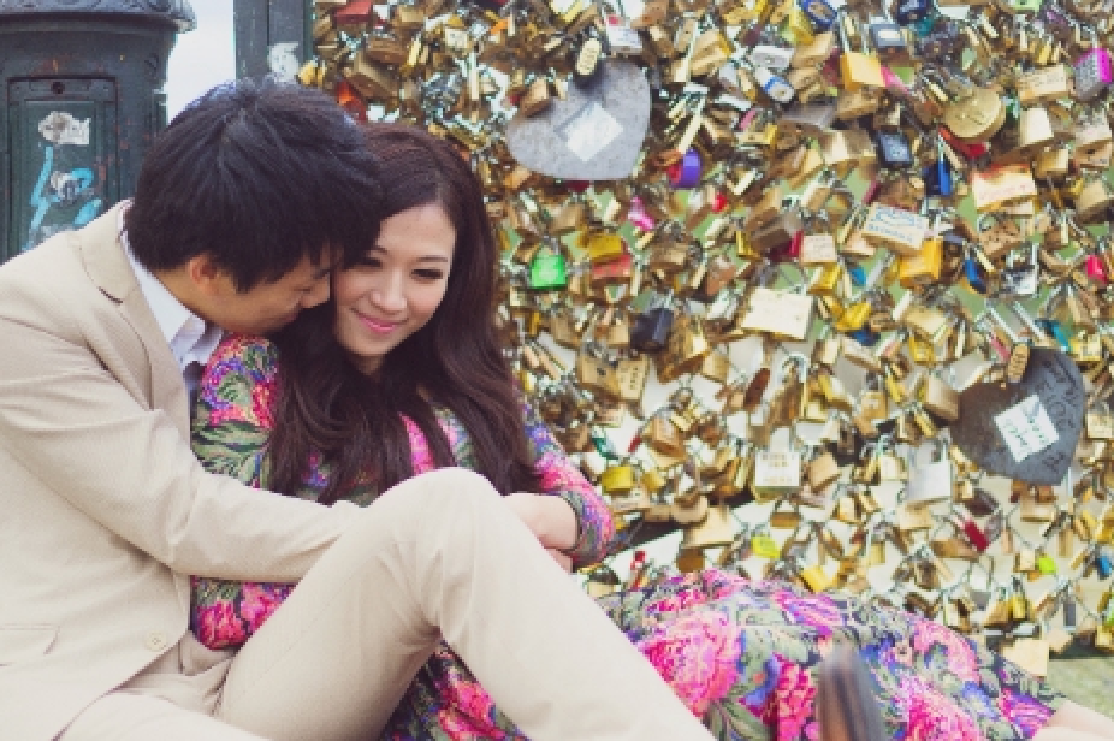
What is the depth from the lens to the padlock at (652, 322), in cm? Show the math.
Edges: (657, 300), (657, 353)
Actual size across the line of sight ≈ 10.1 cm
Apparent size = 353 − 300 = 53 px
Focal length ≈ 1670 px
Depth = focal length × actual size / apparent size = 1670 × 10.1 / 53 = 318.2 cm
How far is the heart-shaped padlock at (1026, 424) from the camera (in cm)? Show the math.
Edges: (1036, 346), (1035, 485)
Actual size across the line of sight ≈ 27.6 cm
Apparent size = √((1036 − 1035)² + (485 − 346)²) = 139 px
Depth = focal length × actual size / apparent size = 1670 × 27.6 / 139 = 331.6 cm
